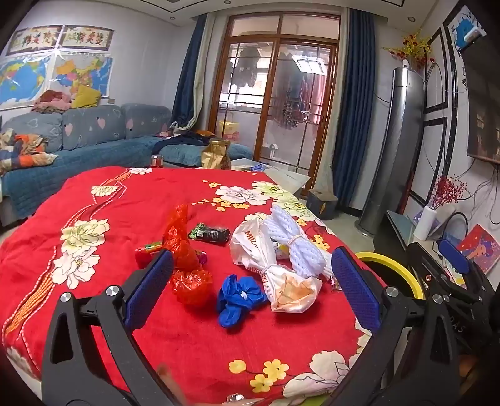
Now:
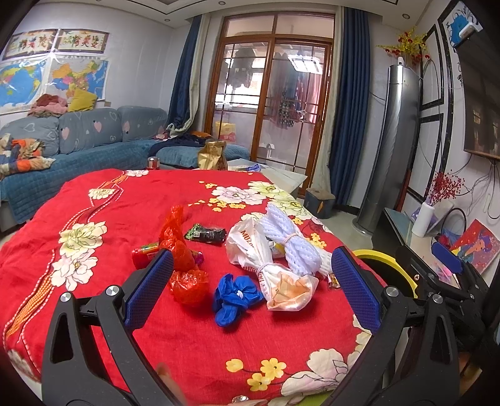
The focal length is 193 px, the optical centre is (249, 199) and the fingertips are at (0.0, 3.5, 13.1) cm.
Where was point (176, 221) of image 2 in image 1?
[180, 220]
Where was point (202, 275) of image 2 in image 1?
[207, 275]
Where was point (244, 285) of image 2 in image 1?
[248, 286]
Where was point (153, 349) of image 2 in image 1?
[154, 349]
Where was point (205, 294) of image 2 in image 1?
[209, 294]
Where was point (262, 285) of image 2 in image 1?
[265, 286]
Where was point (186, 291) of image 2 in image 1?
[190, 291]
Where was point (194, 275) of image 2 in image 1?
[198, 275]
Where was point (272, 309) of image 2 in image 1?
[276, 310]
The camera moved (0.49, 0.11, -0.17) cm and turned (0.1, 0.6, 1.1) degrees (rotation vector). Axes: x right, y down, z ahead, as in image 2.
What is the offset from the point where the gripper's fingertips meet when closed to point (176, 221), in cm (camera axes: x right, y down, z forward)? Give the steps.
Match in image 1: (180, 220)
Lens distortion: small
Without the rotation = (180, 220) rotated by (-0.1, -0.6, -1.1) degrees = (178, 222)
Shift in x = 178 − 176 = 2 px, too small to triangulate
Estimated depth ≈ 23.9 cm
Right of the camera ≈ -9.6 cm
Down from the camera ≈ 3.0 cm
Offset = (right, down, depth) − fingertips = (-9.6, 3.0, 23.9) − (0.0, 3.5, 13.1) = (-9.6, -0.5, 10.8) cm
Between the fingers? no
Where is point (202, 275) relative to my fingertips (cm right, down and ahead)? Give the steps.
Match in image 1: (207, 275)
Lens distortion: small
Without the rotation = (207, 275) rotated by (-0.1, -0.6, -1.1) degrees = (206, 276)
Shift in x = 206 − 202 = 4 px, too small to triangulate
Estimated depth ≈ 21.3 cm
Right of the camera ≈ -5.6 cm
Down from the camera ≈ 9.1 cm
Offset = (right, down, depth) − fingertips = (-5.6, 9.1, 21.3) − (0.0, 3.5, 13.1) = (-5.6, 5.6, 8.2) cm
Between the fingers? no
